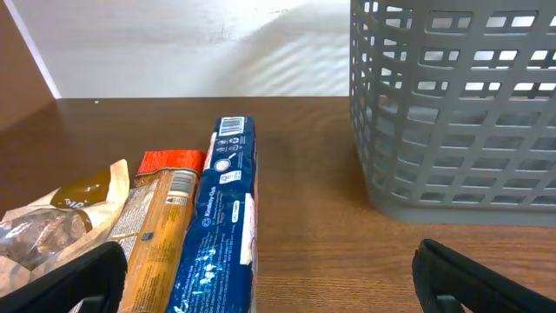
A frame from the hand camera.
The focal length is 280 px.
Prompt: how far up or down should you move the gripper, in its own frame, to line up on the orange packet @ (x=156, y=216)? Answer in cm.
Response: Down: 10.9 cm.

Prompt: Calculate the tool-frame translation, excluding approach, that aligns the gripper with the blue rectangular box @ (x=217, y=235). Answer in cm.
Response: Left: 4.7 cm, down: 7.7 cm.

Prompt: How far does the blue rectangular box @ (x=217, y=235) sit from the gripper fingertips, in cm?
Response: Roughly 13.2 cm.

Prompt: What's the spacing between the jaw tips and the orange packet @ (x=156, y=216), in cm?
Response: Roughly 23.1 cm.

